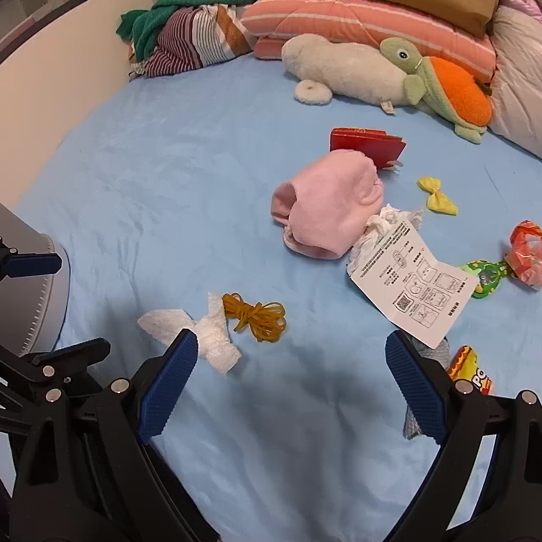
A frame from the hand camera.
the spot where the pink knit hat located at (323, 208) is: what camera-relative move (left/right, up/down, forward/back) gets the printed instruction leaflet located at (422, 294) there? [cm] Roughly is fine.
Left 11 centimetres, up 8 centimetres, back 1 centimetre
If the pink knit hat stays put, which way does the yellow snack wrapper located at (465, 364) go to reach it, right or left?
Left
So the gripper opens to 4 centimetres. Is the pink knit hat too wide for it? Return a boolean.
True
